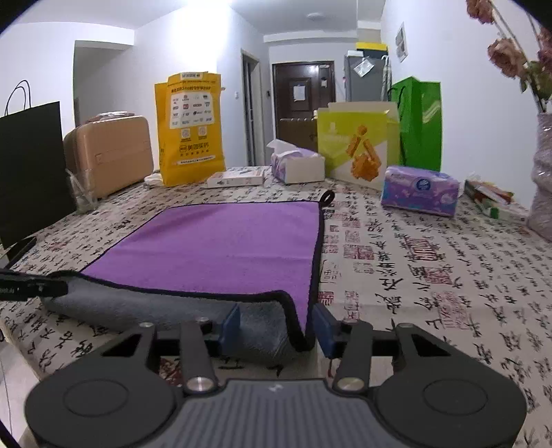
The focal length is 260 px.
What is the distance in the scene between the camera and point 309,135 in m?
1.251

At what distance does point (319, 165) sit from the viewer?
574mm

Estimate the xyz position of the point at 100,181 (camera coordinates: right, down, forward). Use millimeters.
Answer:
(-505, -191, 585)

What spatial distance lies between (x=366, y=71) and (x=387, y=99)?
42.4 cm

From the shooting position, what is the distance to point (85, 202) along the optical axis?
20.47 inches

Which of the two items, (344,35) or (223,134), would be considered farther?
(344,35)

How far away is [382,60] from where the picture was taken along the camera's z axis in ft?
7.478

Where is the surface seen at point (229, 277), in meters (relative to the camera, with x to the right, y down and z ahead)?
(-0.047, 0.028, 0.246)

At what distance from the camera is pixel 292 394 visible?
5.2cm

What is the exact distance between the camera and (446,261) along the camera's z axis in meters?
0.254

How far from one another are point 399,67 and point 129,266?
283.8 centimetres

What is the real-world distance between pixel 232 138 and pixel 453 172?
2.776 m

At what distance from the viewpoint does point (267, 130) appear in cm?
440.6

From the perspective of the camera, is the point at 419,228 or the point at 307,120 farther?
the point at 307,120

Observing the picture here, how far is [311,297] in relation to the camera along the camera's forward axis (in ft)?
0.702

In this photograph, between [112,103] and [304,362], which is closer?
[304,362]

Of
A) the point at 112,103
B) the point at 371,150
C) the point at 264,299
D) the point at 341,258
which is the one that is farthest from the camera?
the point at 112,103

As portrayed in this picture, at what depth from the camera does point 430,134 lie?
470mm

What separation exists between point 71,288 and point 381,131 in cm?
57.3

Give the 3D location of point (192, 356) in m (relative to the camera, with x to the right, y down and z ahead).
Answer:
(-0.025, 0.032, 0.067)

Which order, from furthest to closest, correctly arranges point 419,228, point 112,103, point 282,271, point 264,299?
point 112,103
point 419,228
point 282,271
point 264,299

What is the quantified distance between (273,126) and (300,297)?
16.335ft
